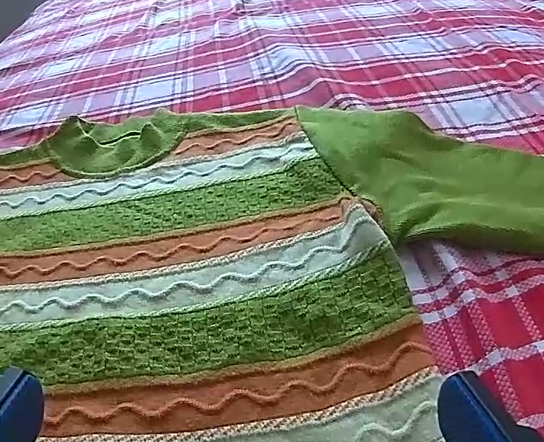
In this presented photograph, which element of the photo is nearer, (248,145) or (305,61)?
(248,145)

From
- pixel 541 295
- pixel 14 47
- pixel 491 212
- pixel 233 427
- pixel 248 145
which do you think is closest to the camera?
pixel 233 427

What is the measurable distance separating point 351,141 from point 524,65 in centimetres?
29.0

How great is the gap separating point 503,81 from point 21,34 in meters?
0.991

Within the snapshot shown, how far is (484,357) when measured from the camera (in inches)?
8.95

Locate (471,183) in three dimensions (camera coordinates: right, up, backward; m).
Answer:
(0.152, 0.029, -0.341)

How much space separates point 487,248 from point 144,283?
223 mm

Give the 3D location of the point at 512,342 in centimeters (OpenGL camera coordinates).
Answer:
(13.3, -6.5, -23.4)

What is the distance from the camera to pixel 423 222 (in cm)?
30.1

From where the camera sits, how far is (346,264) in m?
0.280

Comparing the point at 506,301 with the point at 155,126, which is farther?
the point at 155,126

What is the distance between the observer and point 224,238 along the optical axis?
324 mm

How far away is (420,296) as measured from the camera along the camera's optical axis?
0.269 metres

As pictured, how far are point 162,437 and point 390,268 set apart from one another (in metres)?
0.155

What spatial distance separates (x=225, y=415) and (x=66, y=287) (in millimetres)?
151

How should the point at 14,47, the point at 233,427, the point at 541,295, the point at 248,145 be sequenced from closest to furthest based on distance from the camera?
the point at 233,427 < the point at 541,295 < the point at 248,145 < the point at 14,47

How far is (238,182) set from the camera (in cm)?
37.2

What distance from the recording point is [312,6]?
0.726 meters

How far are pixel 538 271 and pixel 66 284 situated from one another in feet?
1.024

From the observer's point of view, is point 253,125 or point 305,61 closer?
point 253,125

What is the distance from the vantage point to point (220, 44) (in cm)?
61.9

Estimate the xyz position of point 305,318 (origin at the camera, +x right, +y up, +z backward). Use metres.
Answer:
(0.019, -0.053, -0.259)

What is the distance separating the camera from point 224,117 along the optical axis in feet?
1.466
